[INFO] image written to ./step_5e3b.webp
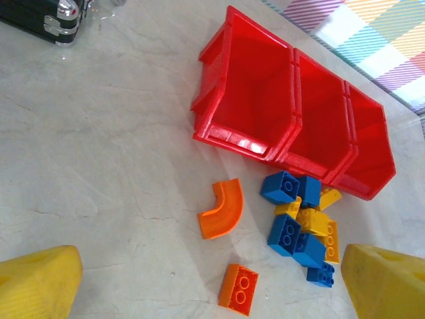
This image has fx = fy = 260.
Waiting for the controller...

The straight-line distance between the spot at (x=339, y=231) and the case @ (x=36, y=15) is twenty inches.
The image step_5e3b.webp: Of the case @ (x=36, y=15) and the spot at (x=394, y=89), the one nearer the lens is the case @ (x=36, y=15).
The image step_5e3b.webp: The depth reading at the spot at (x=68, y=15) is ten inches.
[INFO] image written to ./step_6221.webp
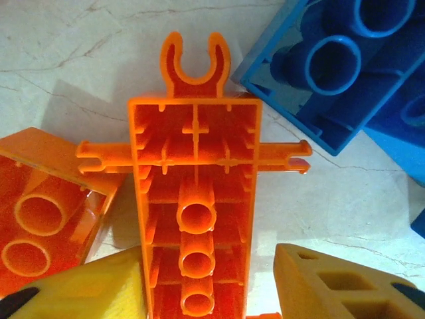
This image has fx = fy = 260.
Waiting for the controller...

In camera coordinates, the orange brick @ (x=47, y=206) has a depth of three inches.
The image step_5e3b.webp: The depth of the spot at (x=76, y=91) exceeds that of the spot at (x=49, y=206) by two inches.
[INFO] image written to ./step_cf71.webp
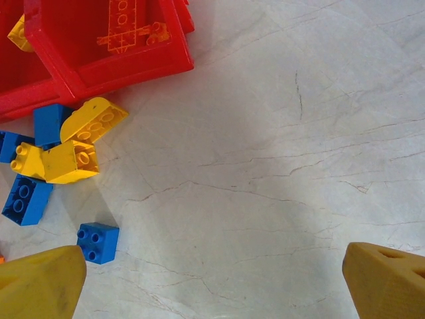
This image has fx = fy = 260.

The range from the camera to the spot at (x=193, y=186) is nine inches.
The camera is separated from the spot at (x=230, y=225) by nine inches.
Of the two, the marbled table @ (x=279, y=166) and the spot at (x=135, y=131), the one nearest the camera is the marbled table @ (x=279, y=166).
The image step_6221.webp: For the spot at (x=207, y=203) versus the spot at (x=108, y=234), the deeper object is the spot at (x=108, y=234).
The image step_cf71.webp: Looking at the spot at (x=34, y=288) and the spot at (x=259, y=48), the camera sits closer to the spot at (x=34, y=288).
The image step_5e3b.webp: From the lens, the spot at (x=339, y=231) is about eighteen inches away.
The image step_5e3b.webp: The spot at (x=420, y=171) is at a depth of twenty-seven inches.
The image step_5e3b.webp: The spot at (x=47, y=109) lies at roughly ten inches from the camera.
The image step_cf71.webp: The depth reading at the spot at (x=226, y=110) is ten inches.
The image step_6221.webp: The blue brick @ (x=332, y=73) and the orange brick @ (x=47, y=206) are four inches apart.
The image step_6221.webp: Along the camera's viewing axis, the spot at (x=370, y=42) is three inches out.
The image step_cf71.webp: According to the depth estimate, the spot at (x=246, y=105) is nine inches from the camera.
